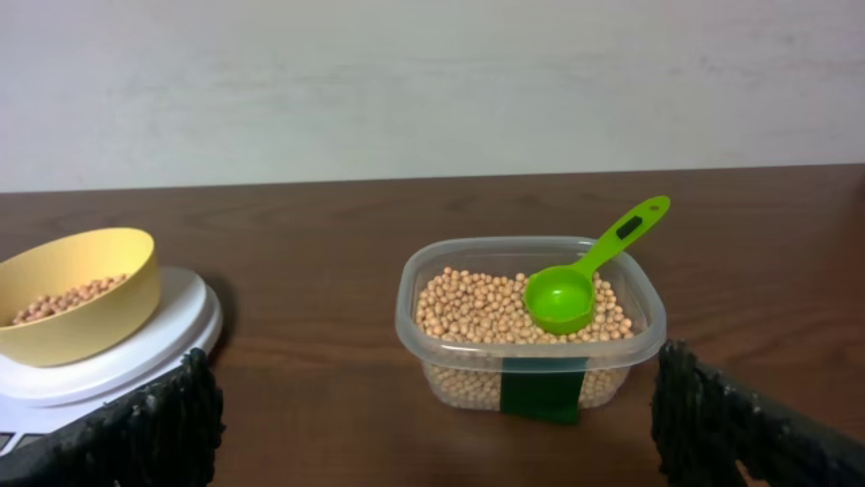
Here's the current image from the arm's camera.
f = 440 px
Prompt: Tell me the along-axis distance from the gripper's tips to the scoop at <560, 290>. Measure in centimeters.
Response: 17.9 cm

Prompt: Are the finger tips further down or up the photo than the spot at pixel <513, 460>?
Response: Up

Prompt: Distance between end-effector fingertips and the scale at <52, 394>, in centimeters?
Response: 30.3 cm

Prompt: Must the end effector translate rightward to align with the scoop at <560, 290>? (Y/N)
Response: Y

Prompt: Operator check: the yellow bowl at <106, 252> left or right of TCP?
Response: Left

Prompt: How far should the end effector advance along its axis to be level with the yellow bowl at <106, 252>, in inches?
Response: 9.5 in

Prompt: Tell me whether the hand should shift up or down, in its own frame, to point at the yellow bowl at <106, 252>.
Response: Down

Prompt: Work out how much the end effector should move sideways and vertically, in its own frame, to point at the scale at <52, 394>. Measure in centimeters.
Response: Left 23.8 cm, down 13.0 cm

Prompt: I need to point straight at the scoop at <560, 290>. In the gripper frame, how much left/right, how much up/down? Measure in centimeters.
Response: Right 8.6 cm, down 7.9 cm

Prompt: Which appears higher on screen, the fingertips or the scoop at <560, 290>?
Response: The scoop at <560, 290>

